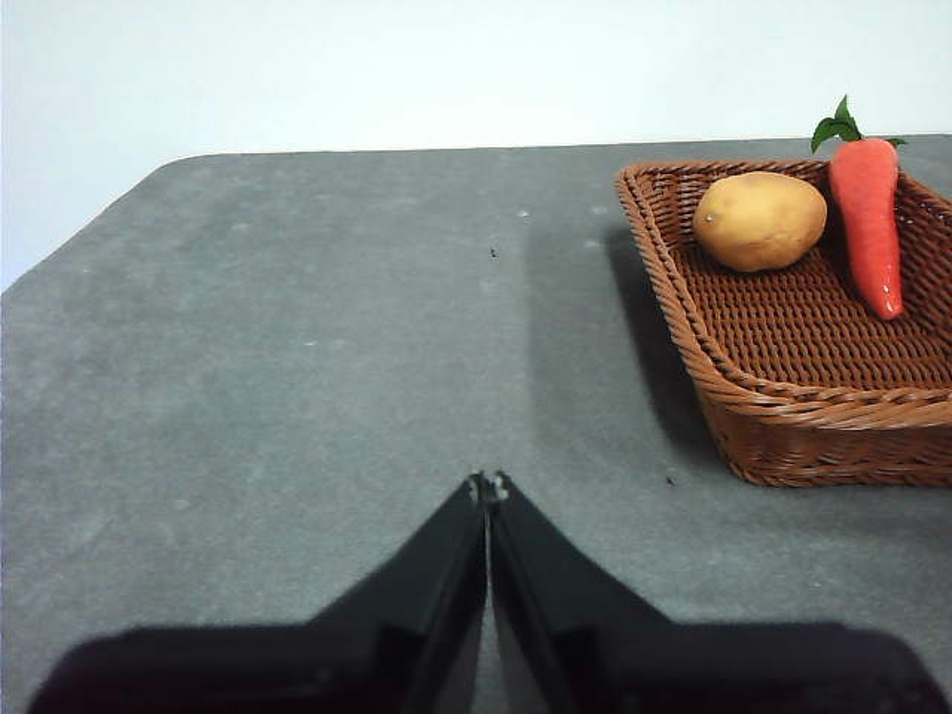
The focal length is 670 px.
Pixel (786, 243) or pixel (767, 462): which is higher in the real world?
pixel (786, 243)
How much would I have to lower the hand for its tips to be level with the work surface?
about 11.7 cm
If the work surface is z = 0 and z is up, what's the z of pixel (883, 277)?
about 3.3 cm
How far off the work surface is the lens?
about 21.2 cm
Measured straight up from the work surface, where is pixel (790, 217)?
about 5.7 cm
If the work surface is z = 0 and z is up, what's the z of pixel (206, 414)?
about 0.0 cm
